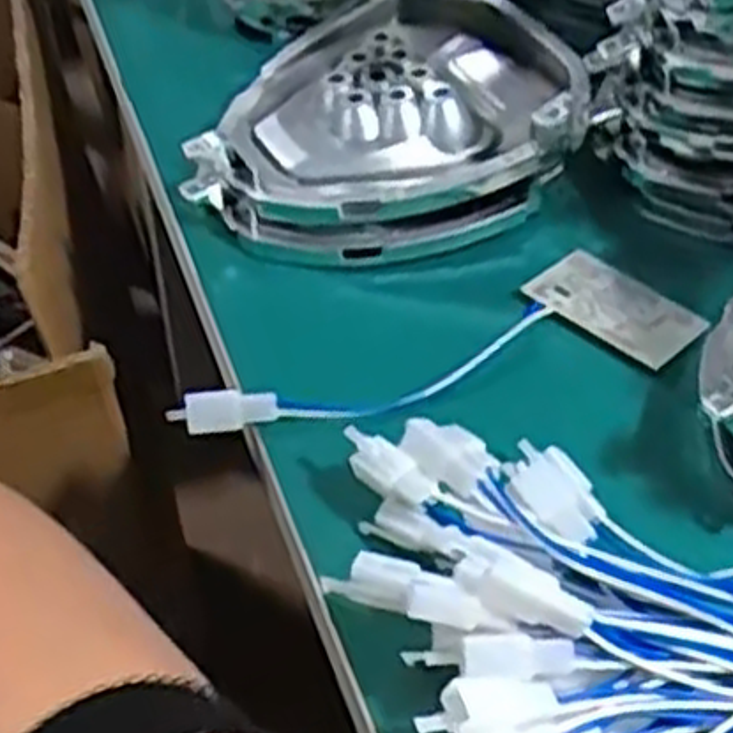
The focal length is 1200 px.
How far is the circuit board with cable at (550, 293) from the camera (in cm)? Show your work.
Edges: (165, 415), (704, 320)
Actual size ≈ 19.0 cm
Size in pixels = √((704 - 165)² + (415 - 320)²) = 547 px
Depth = focal length · actual size / size in pixels = 1200 · 19.0 / 547 = 41.7 cm
